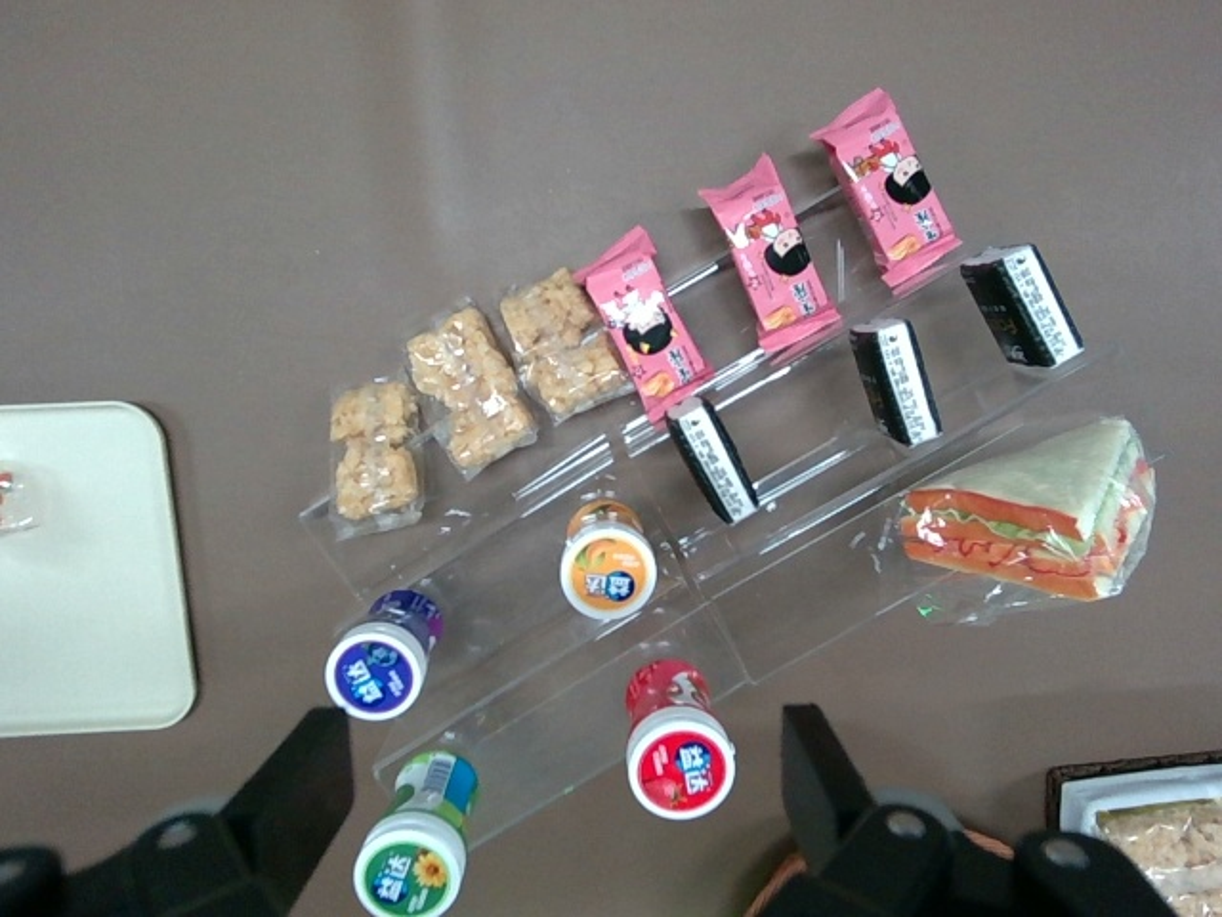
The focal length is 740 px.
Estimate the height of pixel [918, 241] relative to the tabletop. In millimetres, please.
It's 60 millimetres up.
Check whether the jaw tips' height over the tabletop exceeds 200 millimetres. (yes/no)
Yes.
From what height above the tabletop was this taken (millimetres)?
The camera is at 572 millimetres.
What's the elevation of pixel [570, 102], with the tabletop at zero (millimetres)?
It's 0 millimetres up.
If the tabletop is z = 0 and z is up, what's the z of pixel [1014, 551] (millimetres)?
It's 218 millimetres up.
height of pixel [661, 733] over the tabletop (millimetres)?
It's 228 millimetres up.
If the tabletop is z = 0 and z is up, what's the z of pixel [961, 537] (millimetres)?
It's 190 millimetres up.
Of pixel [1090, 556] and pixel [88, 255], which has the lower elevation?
Pixel [88, 255] is lower.
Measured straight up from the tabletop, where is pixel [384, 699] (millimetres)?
Its height is 169 millimetres.
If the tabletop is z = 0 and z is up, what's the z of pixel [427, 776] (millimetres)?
Its height is 175 millimetres.
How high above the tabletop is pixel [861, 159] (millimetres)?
Its height is 61 millimetres.
